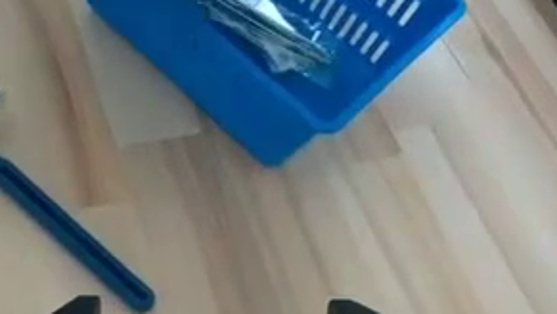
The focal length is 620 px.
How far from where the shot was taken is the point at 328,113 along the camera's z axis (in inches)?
12.20

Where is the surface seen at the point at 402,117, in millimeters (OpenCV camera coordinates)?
(60, -19, 332)

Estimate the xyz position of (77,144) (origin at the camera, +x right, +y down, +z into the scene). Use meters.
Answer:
(-0.088, -0.006, 0.262)

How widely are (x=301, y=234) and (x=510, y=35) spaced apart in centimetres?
19.7

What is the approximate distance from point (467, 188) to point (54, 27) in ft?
0.704

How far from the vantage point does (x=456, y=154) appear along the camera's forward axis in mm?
331

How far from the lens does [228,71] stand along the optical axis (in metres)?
0.253

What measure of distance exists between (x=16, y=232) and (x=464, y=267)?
0.198 meters

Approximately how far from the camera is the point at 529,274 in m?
0.306

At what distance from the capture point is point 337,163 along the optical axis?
0.994 feet

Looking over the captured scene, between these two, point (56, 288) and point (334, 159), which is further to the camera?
point (334, 159)

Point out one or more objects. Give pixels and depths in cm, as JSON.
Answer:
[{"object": "blue razor", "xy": [31, 196], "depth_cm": 23.5}]

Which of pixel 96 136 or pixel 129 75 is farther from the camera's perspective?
pixel 129 75

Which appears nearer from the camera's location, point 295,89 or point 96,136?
point 96,136

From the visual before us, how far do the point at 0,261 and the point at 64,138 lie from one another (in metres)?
0.063

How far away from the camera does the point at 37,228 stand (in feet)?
0.774

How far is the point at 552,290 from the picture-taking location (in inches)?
12.03

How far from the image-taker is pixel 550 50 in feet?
1.301
